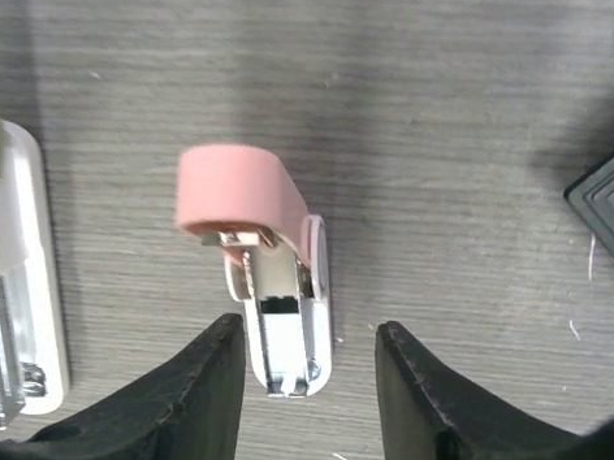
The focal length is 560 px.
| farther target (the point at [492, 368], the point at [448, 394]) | point at [492, 368] |
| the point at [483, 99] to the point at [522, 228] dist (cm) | 4.2 |
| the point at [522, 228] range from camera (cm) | 17.4 |
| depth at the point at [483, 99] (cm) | 16.5 |
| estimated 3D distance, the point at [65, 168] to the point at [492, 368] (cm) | 15.7 |
